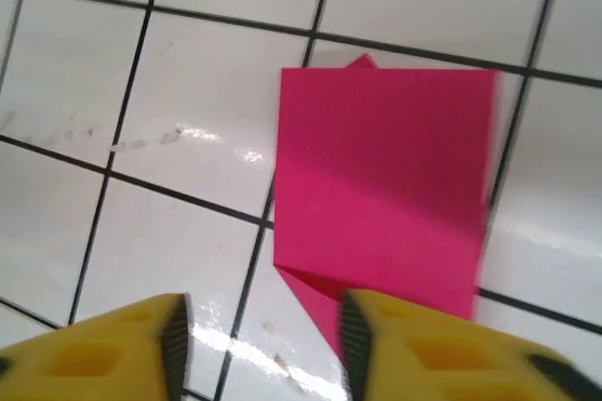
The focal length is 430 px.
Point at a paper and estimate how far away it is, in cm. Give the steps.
Pixel: (382, 164)
Edge pixels: (278, 200), (485, 216)
Apparent span = √((485 − 278)² + (216 − 200)²) = 208 px
Physical span ≈ 9.4 cm
Depth = focal length × physical span / apparent span = 430 × 9.4 / 208 = 19.4 cm
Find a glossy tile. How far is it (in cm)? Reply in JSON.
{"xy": [161, 243], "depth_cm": 23.9}
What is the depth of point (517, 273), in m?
0.18
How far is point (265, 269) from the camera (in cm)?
22.0
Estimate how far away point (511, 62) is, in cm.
18.9
